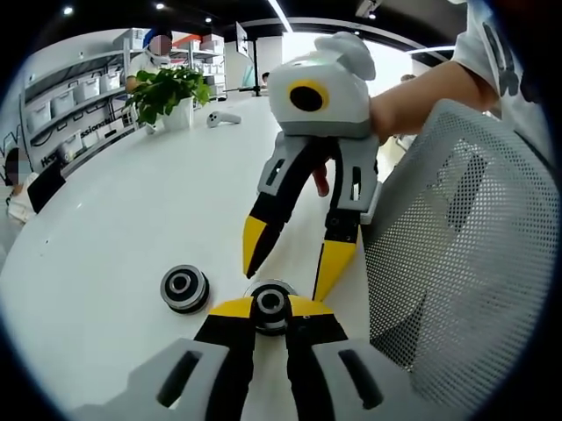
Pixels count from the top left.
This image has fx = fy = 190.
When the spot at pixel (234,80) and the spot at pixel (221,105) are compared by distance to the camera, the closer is the spot at pixel (221,105).
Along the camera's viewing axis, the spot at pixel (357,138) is 5.0 in out.
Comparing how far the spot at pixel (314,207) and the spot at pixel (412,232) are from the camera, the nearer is the spot at pixel (412,232).
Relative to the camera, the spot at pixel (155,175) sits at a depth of 12.5 in.
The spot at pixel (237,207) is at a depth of 9.2 in.
